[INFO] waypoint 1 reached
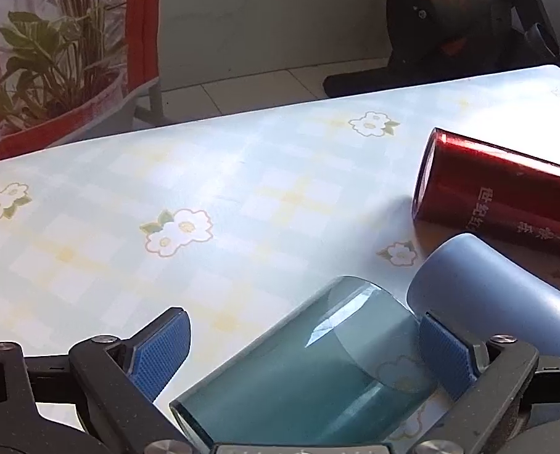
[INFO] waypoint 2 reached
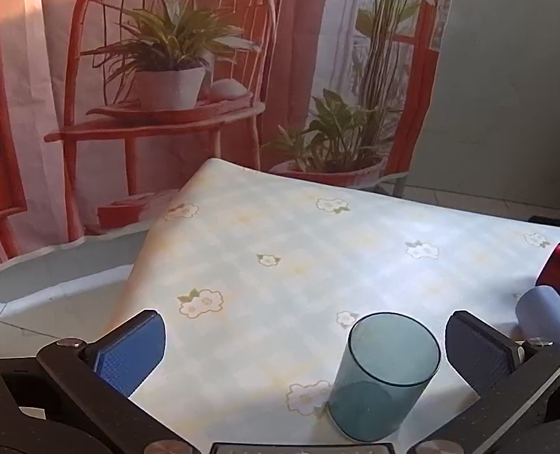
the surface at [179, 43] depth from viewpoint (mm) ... 782
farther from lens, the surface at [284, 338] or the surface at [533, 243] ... surface at [533, 243]
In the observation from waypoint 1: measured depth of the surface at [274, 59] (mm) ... 1367
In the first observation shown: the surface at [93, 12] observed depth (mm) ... 719
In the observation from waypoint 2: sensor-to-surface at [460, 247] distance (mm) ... 559
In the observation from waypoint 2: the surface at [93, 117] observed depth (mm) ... 787
